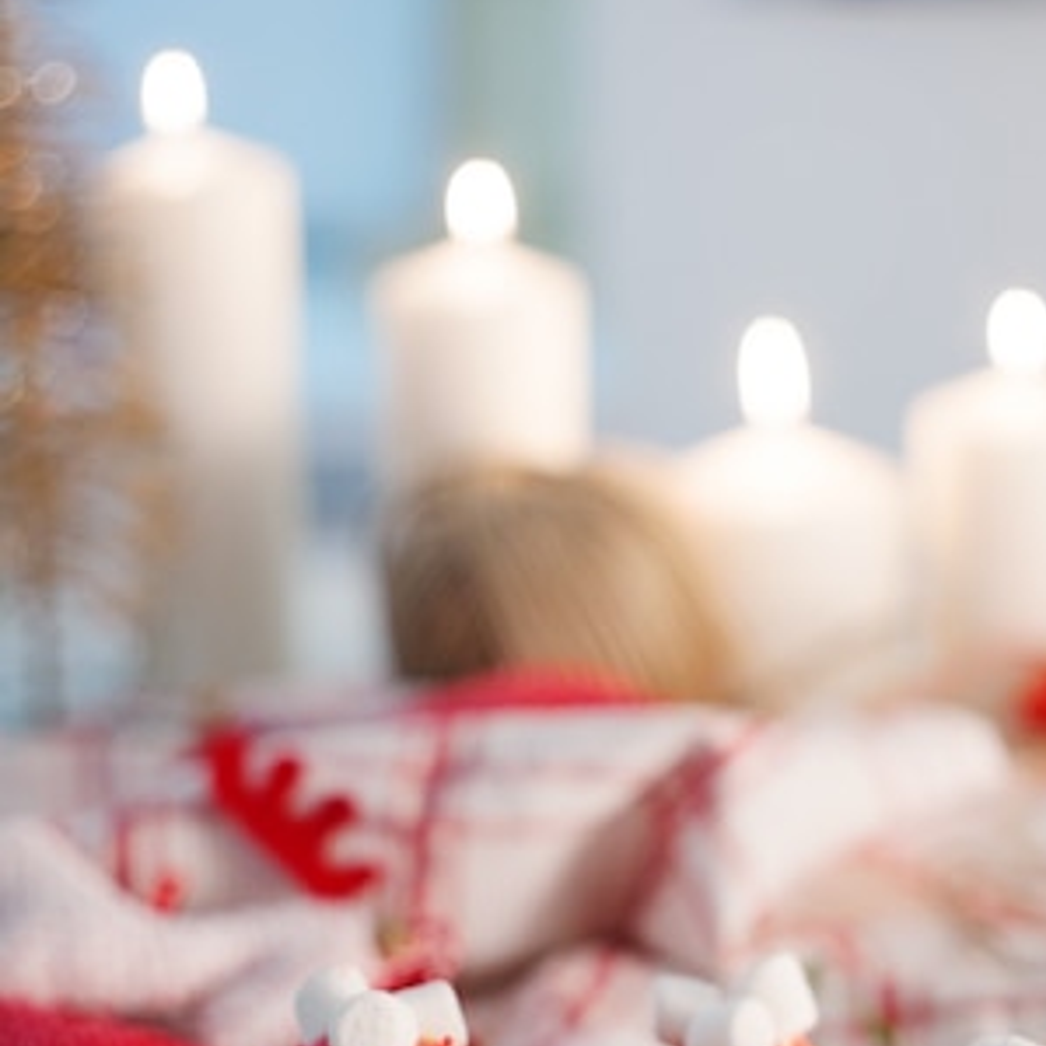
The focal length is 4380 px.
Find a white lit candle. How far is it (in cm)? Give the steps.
Pixel: (215, 369)
Opposite edges: (187, 54), (243, 676)
Size in pixels = sqrt((243 - 187)^2 + (676 - 54)^2) = 625 px
Actual size ≈ 19.9 cm
Distance = focal length * actual size / size in pixels = 4380 * 19.9 / 625 = 139.5 cm
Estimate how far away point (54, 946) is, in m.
1.067
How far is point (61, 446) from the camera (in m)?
1.246
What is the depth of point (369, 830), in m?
1.151
